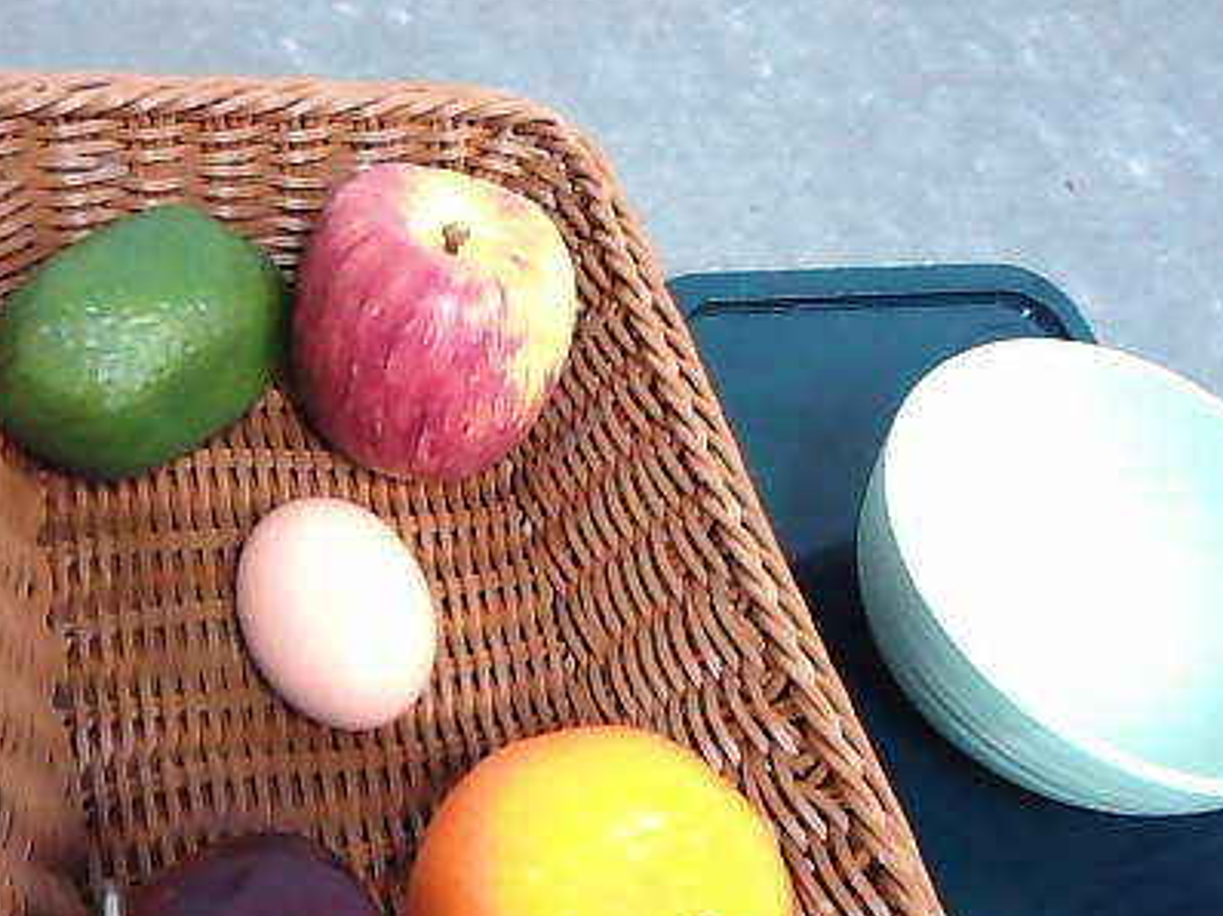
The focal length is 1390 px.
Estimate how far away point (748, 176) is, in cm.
50.0
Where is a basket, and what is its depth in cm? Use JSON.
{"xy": [90, 730], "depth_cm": 32.4}
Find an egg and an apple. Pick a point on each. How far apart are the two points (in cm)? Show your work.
Egg: pixel (336, 610), depth ≈ 31.1 cm
Apple: pixel (437, 302), depth ≈ 32.4 cm
Difference across the image ≈ 7.5 cm
Depth difference = 32.4 − 31.1 = 1.3 cm
Total distance = √(difference across the image² + depth difference²) = √(7.5² + 1.3²) = 7.6 cm
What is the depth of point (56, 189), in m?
0.364
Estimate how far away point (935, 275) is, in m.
0.482
